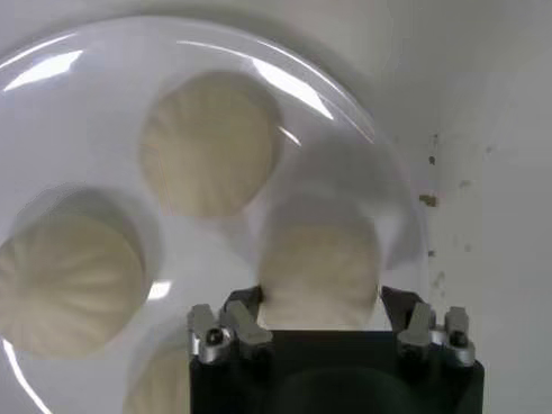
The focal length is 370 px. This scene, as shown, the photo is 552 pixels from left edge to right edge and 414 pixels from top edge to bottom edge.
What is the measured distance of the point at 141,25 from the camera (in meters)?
0.21

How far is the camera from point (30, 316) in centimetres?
20.5

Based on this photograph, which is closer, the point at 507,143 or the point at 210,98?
the point at 210,98

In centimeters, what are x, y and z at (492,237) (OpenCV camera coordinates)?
(16.2, 2.3, 26.1)

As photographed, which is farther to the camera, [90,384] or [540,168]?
[540,168]

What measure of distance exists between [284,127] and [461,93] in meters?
0.14

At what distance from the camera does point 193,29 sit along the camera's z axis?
0.22m

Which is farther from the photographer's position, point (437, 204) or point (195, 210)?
point (437, 204)

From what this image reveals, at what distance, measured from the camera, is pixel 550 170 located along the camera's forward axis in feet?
0.87

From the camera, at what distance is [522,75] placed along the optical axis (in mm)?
262

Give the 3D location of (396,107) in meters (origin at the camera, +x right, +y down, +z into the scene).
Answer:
(0.085, -0.071, 0.255)

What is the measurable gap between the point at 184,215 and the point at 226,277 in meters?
0.05

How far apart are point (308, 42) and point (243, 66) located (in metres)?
0.06

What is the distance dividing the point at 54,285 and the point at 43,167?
7.3cm

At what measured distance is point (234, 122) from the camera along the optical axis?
8.85 inches

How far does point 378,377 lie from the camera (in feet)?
0.42

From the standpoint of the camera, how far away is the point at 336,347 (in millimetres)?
149

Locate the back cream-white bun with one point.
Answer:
[318, 263]
